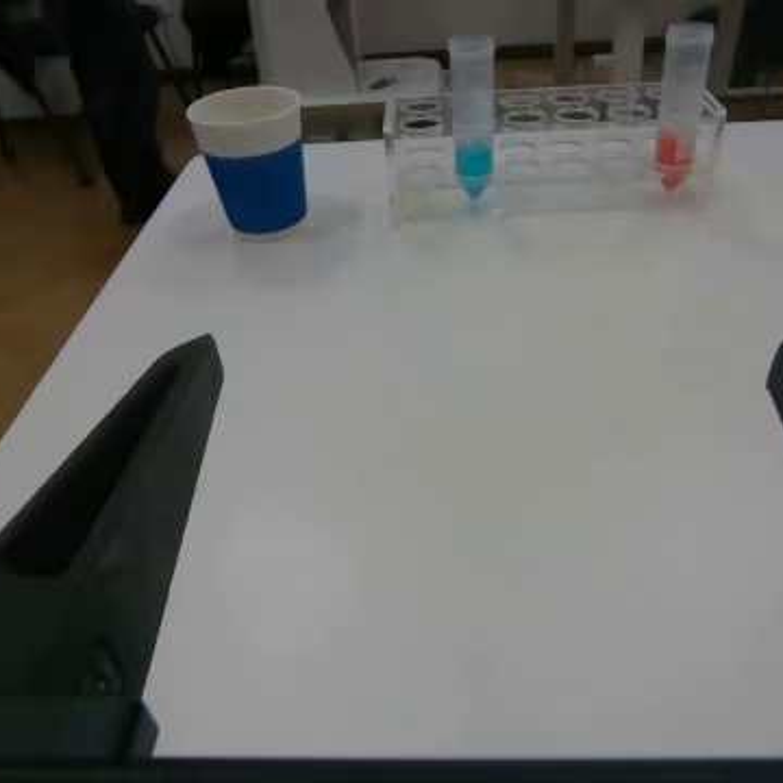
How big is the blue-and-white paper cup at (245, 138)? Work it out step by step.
True span ≈ 10.5 cm
Endpoints: (242, 87), (252, 234)
Span in pixels = √((252 − 242)² + (234 − 87)²) = 147 px
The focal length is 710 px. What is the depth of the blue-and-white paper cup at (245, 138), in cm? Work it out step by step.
Distance = focal length × true span ÷ span in pixels = 710 × 10.5 ÷ 147 = 50.7 cm
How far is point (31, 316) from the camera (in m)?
1.79
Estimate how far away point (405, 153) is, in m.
0.54
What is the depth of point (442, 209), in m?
0.54
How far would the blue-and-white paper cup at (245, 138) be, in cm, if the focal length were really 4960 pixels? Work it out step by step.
Distance = focal length × true span ÷ span in pixels = 4960 × 10.5 ÷ 147 = 354.3 cm
